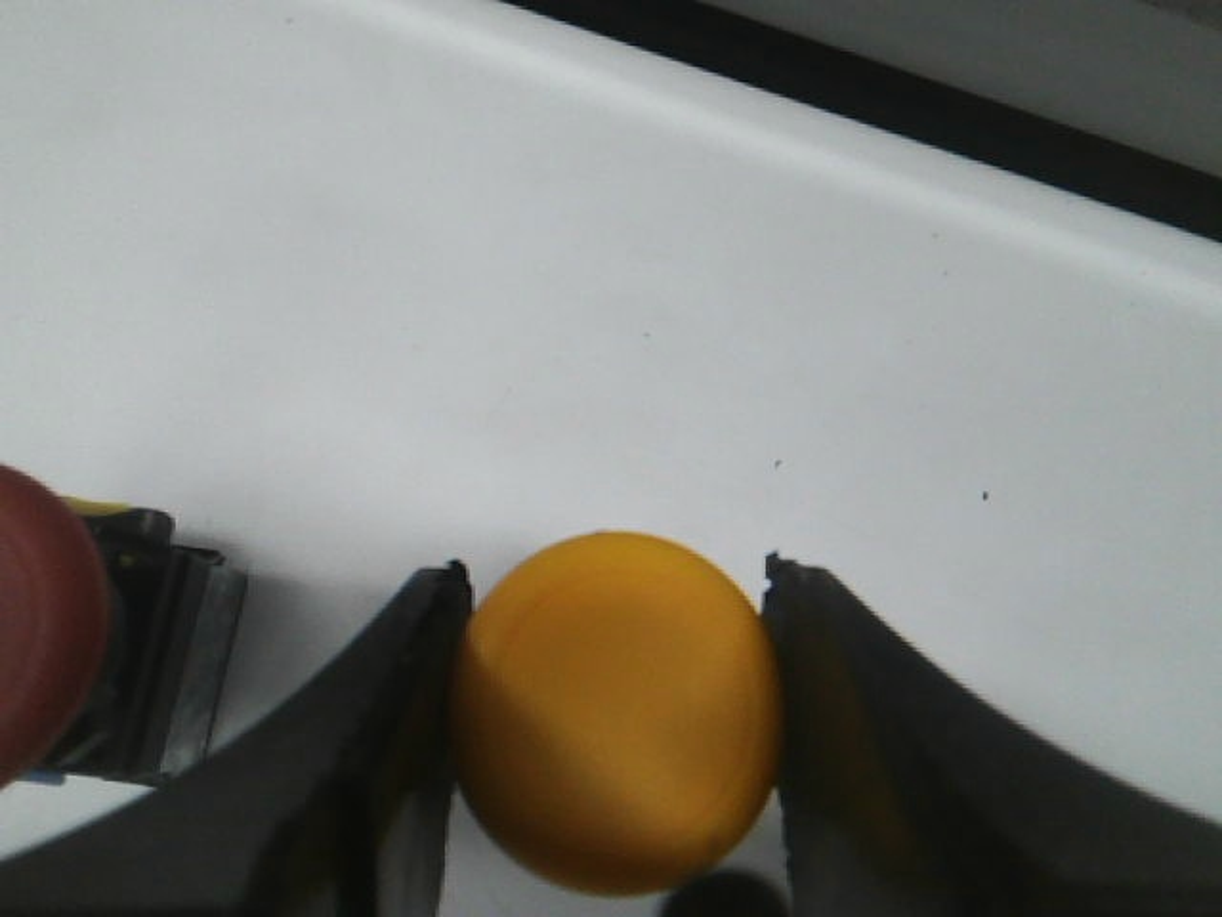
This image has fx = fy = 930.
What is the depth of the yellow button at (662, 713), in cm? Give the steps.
Actual size ≈ 3.7 cm
Edges: (453, 713), (779, 713)
Apparent size = 779 − 453 = 326 px
Depth = focal length × actual size ÷ apparent size = 930 × 3.7 ÷ 326 = 10.6 cm
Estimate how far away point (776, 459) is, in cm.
19.5
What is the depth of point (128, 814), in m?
0.069
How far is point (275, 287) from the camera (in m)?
0.192
